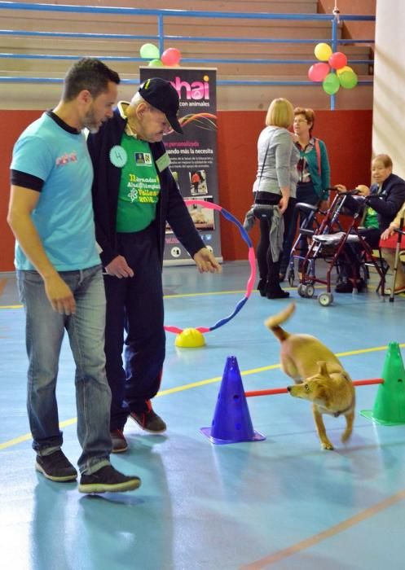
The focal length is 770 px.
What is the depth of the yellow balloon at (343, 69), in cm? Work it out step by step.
Edge pixels: (335, 72), (352, 69)
Actual span ~ 23.7 cm
Apparent span = sqrt((352 - 335)**2 + (72 - 69)**2) = 17 px
Distance from the camera = focal length * actual span / apparent span = 770 * 23.7 / 17 = 1073.5 cm
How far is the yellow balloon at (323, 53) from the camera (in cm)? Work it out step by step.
Edge pixels: (323, 42), (323, 61)
Actual span ~ 27.1 cm
Apparent span = 61 - 42 = 19 px
Distance from the camera = focal length * actual span / apparent span = 770 * 27.1 / 19 = 1098.3 cm
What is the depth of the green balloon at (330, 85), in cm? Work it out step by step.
Edge pixels: (331, 71), (331, 95)
Actual span ~ 33.3 cm
Apparent span = 95 - 71 = 24 px
Distance from the camera = focal length * actual span / apparent span = 770 * 33.3 / 24 = 1068.4 cm
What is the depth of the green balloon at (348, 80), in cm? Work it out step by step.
Edge pixels: (338, 80), (357, 80)
Actual span ~ 26.4 cm
Apparent span = 357 - 338 = 19 px
Distance from the camera = focal length * actual span / apparent span = 770 * 26.4 / 19 = 1069.9 cm
